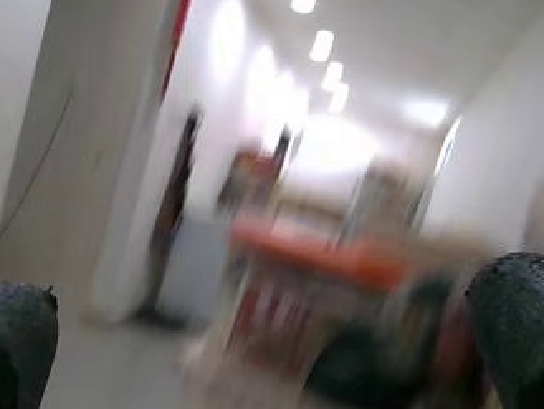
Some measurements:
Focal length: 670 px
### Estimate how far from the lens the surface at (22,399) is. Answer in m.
about 0.081 m

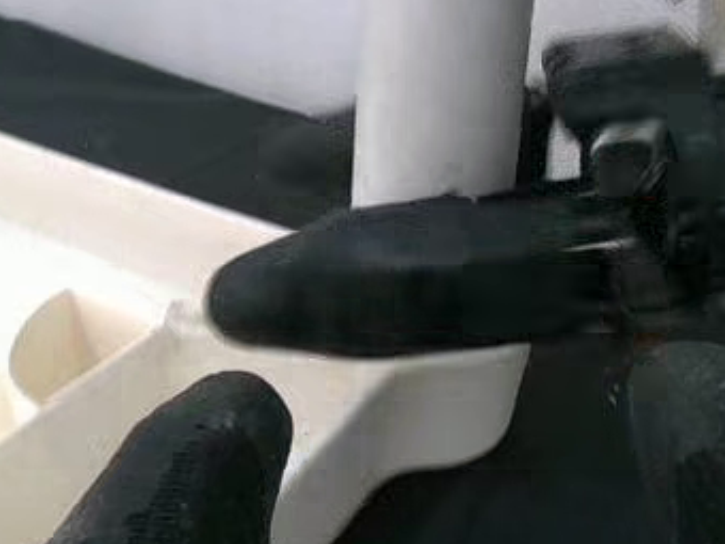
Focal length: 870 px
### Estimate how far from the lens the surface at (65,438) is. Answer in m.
about 0.187 m

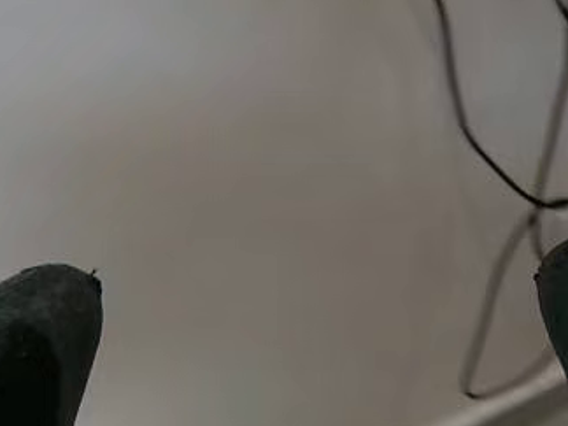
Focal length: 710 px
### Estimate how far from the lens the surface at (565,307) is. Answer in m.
about 0.096 m

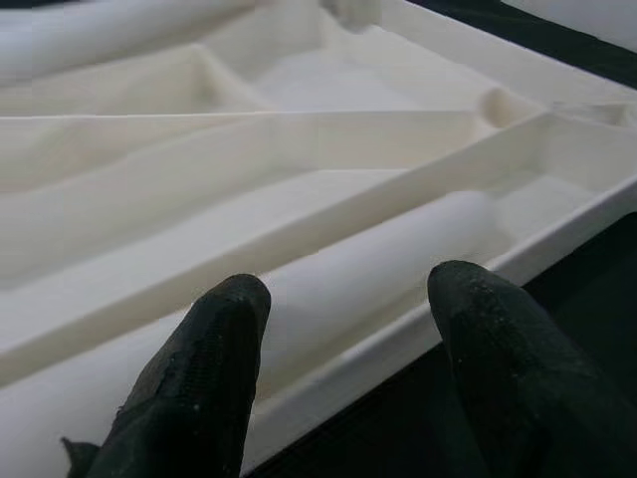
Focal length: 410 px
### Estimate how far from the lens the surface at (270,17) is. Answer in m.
about 0.290 m

